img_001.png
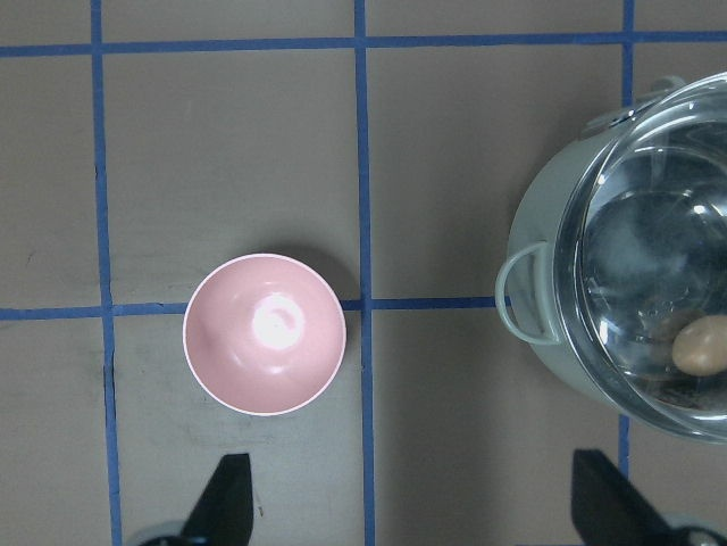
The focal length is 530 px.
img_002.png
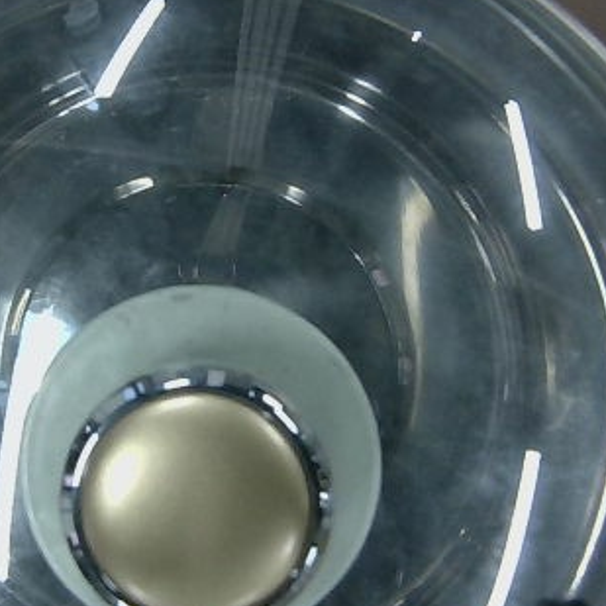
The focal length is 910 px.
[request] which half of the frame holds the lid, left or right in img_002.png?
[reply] left
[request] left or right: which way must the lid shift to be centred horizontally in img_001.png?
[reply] left
